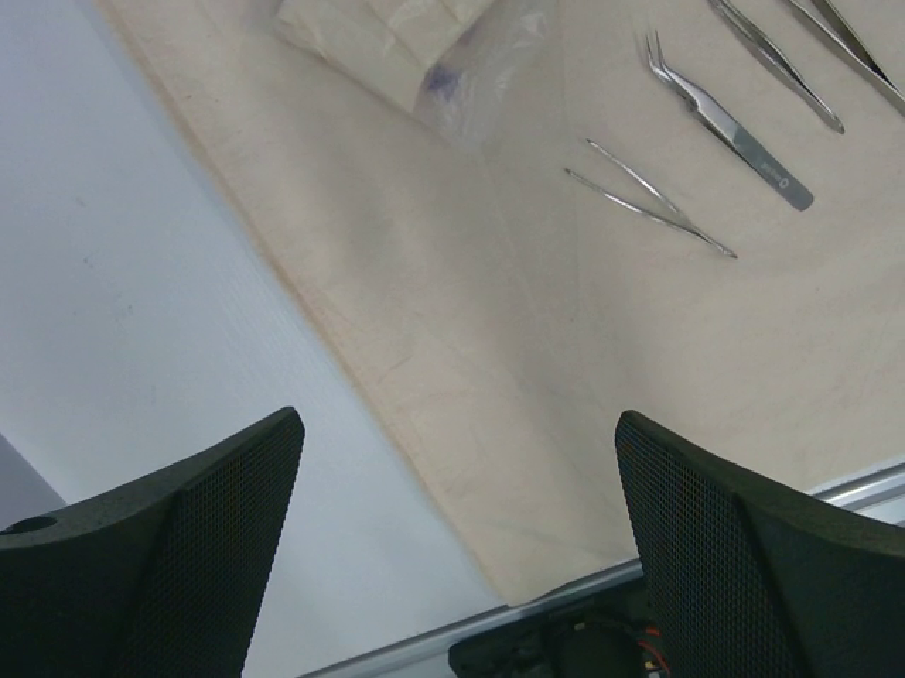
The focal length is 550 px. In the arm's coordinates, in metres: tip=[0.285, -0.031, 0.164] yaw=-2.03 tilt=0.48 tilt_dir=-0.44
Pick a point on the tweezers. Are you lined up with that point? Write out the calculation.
Tweezers: at (680, 222)
Where the gripper would land: (463, 275)
Offset right in the image ≈ 0.110 m
Offset up in the image ≈ 0.028 m
Image right, in the arm's axes = (cos(yaw), sin(yaw)) = (cos(-2.03), sin(-2.03)) = (-0.443, -0.896)
Image up, in the arm's axes = (-sin(yaw), cos(yaw)) = (0.896, -0.443)
Move = offset right × image right + offset up × image up = 0.110 × (-0.443, -0.896) + 0.028 × (0.896, -0.443) = (-0.024, -0.111) m
New position = tip + move = (0.285, -0.031) + (-0.024, -0.111) = (0.261, -0.142) m
Distance to move = √((-0.024)² + (-0.111)²) = 0.114 m
Lined up (within 0.02 m)? 0.114 ≥ 0.02, so no
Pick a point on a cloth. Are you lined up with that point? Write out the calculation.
Cloth: at (498, 307)
Where the gripper would land: (463, 275)
Offset right in the image ≈ 0.019 m
Offset up in the image ≈ -0.018 m
Image right, in the arm's axes = (cos(yaw), sin(yaw)) = (cos(-2.03), sin(-2.03)) = (-0.443, -0.896)
Image up, in the arm's axes = (-sin(yaw), cos(yaw)) = (0.896, -0.443)
Move = offset right × image right + offset up × image up = 0.019 × (-0.443, -0.896) + (-0.018) × (0.896, -0.443) = (-0.025, -0.009) m
New position = tip + move = (0.285, -0.031) + (-0.025, -0.009) = (0.260, -0.040) m
Distance to move = √((-0.025)² + (-0.009)²) = 0.027 m
Lined up (within 0.02 m)? 0.027 ≥ 0.02, so no
